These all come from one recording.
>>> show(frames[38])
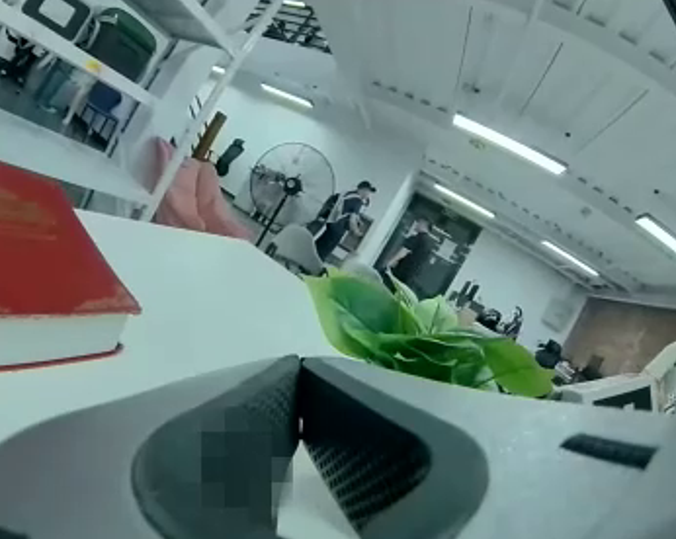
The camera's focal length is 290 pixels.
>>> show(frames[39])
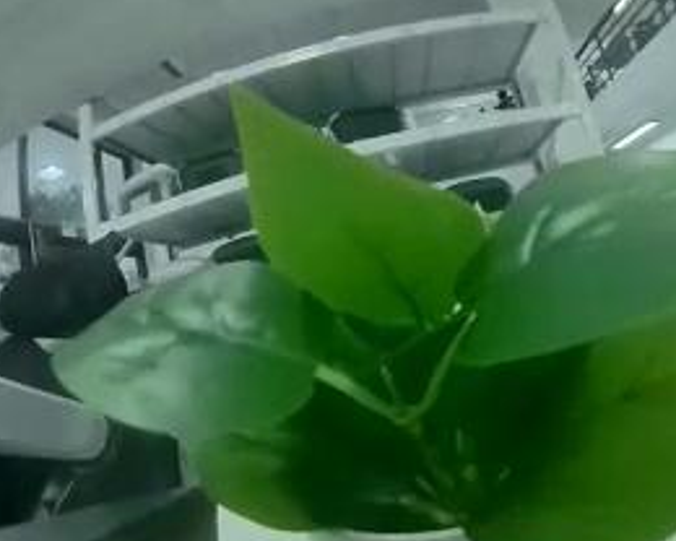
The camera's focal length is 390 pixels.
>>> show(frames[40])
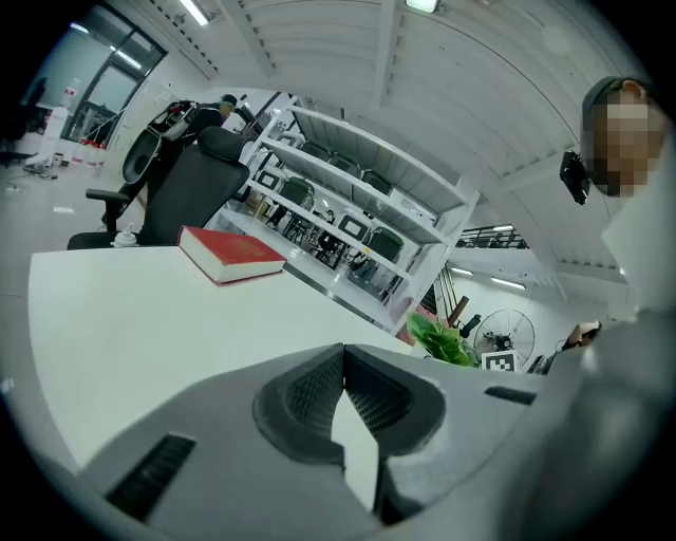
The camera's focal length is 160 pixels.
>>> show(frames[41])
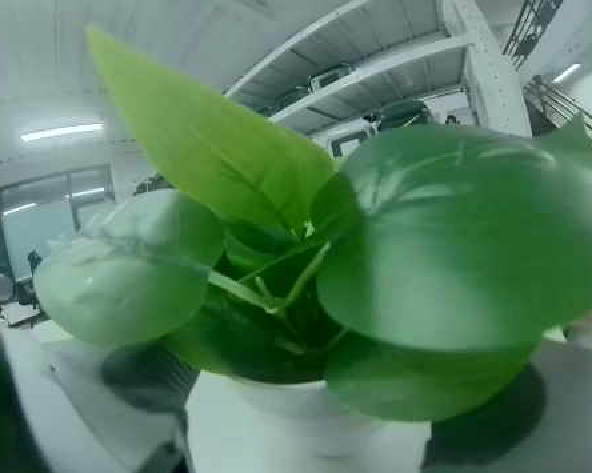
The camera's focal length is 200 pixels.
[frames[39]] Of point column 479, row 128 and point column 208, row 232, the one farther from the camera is point column 208, row 232.
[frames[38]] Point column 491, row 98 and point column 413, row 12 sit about one hundred twenty centimetres from each other.
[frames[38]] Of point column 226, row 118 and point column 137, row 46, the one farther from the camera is point column 226, row 118.
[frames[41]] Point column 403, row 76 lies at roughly seventy-eight centimetres from the camera.
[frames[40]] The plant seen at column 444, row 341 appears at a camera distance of twenty-eight centimetres.
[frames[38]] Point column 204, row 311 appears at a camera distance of thirty-eight centimetres.
